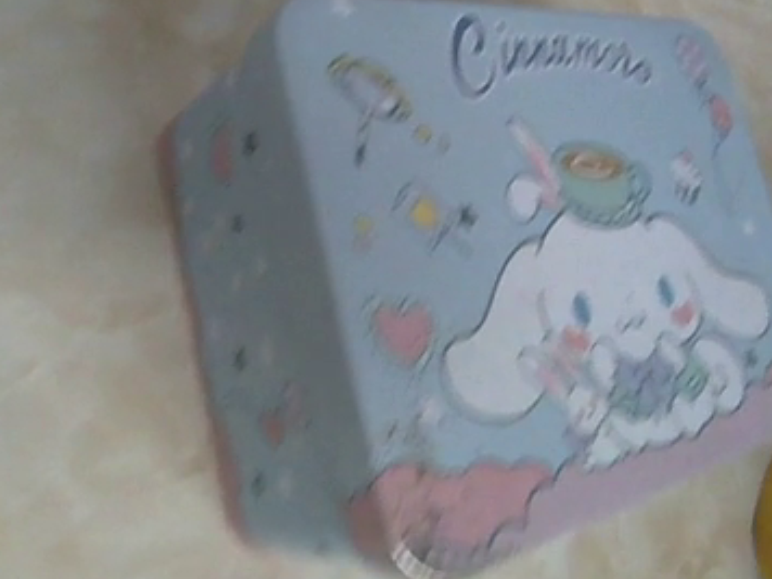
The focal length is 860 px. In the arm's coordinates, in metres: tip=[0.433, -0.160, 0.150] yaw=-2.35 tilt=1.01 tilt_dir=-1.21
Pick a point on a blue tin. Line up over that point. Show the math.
Blue tin: at (515, 278)
Going straight down, the gripper lands at: (11, 523)
Offset right in the picture ≈ 0.087 m
Offset up in the picture ≈ 0.055 m
Picture right, in the arm's axes = (cos(yaw), sin(yaw)) = (cos(-2.35), sin(-2.35)) = (-0.703, -0.711)
Picture up, in the arm's axes = (-sin(yaw), cos(yaw)) = (0.711, -0.703)
Move = offset right · picture right + offset up · picture up = 0.087 · (-0.703, -0.711) + 0.055 · (0.711, -0.703) = (-0.022, -0.101) m
New position = tip + move = (0.433, -0.160) + (-0.022, -0.101) = (0.411, -0.261) m
Length of the move = √((-0.022)² + (-0.101)²) = 0.103 m
Lined up already (within 0.02 m)? 0.103 ≥ 0.02, so no
